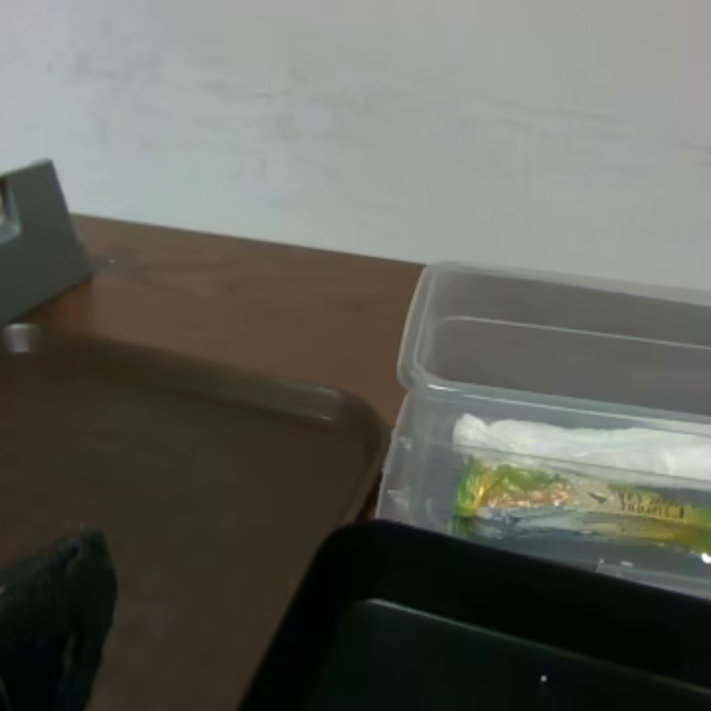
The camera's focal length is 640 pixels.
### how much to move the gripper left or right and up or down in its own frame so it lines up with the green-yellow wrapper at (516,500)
47 mm right and 130 mm down

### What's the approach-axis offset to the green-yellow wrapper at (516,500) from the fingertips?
190 mm

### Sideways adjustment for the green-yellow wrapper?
47 mm right

